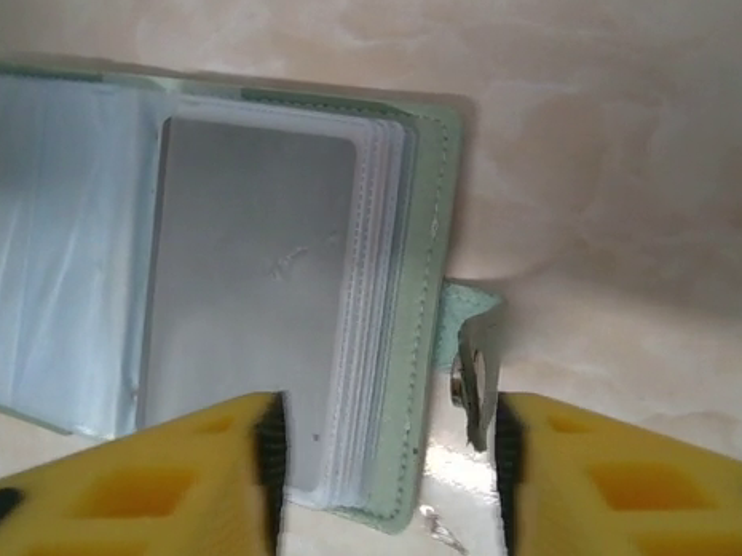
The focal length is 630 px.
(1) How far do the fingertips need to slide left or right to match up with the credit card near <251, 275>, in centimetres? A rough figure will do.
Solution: Something like 4 centimetres to the left.
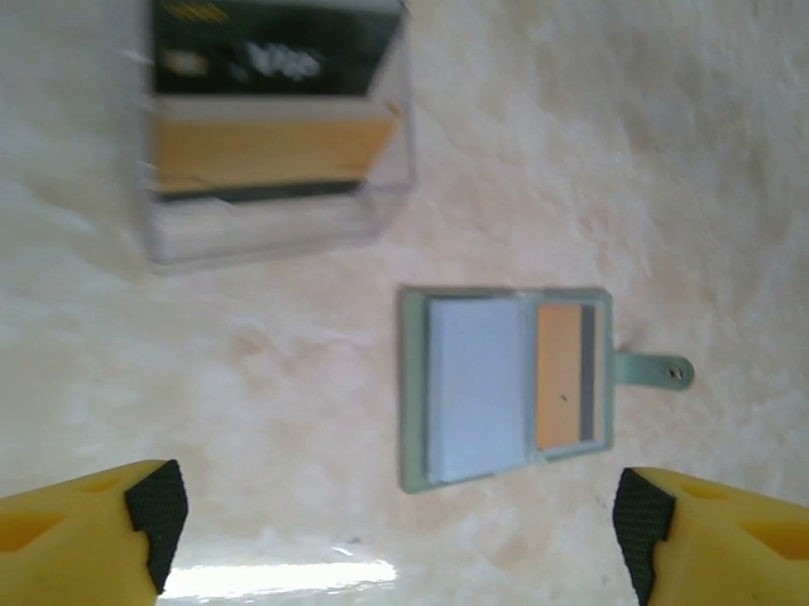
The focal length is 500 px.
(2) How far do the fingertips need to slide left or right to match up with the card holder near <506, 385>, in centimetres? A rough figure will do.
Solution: Something like 6 centimetres to the right.
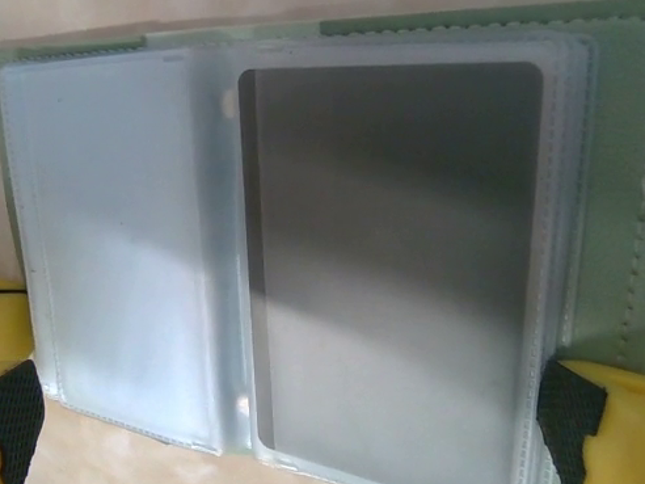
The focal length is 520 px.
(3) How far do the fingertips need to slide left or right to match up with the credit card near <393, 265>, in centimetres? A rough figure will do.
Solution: Something like 2 centimetres to the right.
